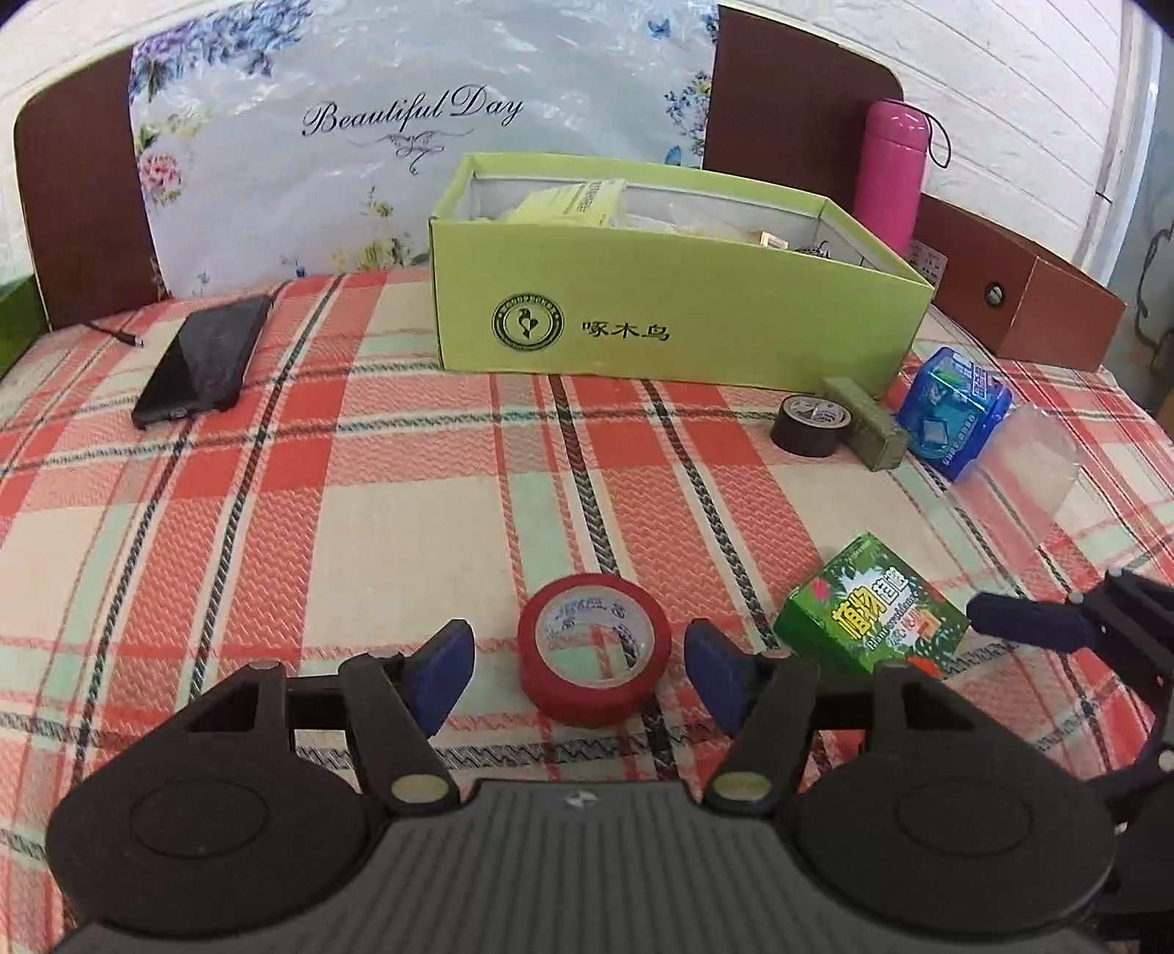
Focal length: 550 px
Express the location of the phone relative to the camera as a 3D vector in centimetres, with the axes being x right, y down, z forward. -22.6, -7.1, 26.0
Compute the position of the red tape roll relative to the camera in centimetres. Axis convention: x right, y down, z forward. 0.3, 3.3, 17.2
